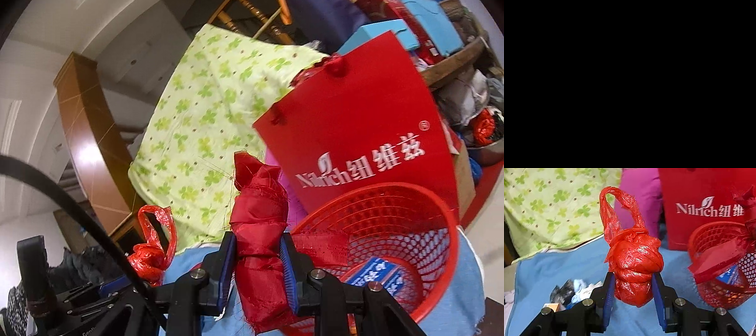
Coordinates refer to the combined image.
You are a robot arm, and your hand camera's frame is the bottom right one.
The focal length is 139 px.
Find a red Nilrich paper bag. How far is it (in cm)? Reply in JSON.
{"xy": [711, 193], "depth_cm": 31.5}
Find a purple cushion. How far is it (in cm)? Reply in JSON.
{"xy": [641, 191], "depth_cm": 55.8}
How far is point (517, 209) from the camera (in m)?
0.765
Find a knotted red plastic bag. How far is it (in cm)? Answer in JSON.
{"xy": [634, 263], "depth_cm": 11.9}
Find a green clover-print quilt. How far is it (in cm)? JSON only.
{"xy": [568, 170], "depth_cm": 89.7}
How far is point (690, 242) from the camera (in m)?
0.297
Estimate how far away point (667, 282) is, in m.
0.395
